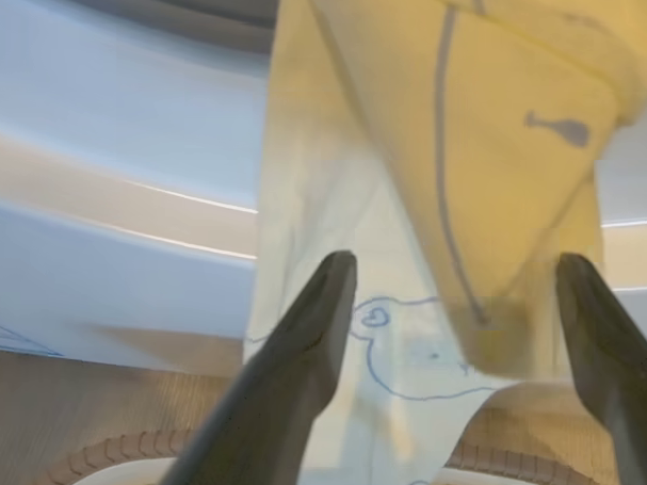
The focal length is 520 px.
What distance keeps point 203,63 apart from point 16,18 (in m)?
0.051

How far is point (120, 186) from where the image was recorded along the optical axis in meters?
0.212

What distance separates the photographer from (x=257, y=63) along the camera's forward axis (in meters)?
0.147

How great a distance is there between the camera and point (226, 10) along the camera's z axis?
13.4 cm

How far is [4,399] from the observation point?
18.15 inches

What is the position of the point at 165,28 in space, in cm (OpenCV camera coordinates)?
(-4.1, -5.6, 14.5)

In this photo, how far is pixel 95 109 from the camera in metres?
0.186

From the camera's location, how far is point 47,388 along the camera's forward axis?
1.502ft

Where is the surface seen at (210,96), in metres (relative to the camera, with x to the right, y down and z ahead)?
(-0.033, -0.044, 0.166)

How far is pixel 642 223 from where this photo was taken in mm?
155

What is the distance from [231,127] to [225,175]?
1.12 inches

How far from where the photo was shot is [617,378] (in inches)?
2.77

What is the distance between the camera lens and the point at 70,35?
6.22 inches

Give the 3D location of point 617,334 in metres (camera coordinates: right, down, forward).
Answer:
(0.044, 0.015, 0.074)
